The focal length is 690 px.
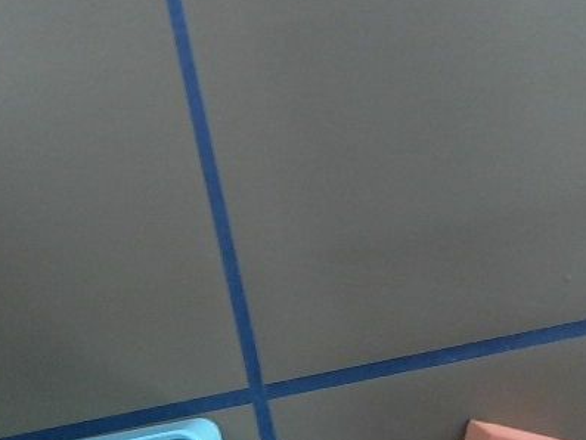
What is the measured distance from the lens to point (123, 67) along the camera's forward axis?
437 millimetres

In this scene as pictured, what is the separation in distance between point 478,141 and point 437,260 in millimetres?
78

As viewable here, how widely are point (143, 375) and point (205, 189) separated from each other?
12.0 cm

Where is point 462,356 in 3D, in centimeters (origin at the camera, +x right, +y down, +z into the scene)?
(10.2, 8.2, 41.1)

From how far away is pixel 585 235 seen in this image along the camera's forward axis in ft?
1.372

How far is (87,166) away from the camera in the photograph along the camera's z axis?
430 millimetres

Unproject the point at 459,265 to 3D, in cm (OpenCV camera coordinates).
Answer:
(10.1, 2.8, 41.8)

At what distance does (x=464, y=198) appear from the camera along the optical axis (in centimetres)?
42.3

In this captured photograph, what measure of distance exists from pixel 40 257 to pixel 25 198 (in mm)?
38

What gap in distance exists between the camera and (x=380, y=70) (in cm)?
43.3

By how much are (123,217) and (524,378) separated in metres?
0.263

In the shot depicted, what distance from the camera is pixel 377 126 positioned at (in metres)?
0.429

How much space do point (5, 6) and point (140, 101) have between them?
4.28 inches

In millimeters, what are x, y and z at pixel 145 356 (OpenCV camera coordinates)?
(-90, 83, 415)

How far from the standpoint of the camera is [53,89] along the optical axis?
43.6cm

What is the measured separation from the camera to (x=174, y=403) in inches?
16.16

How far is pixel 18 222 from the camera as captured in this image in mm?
427

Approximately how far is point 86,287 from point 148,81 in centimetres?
13.4
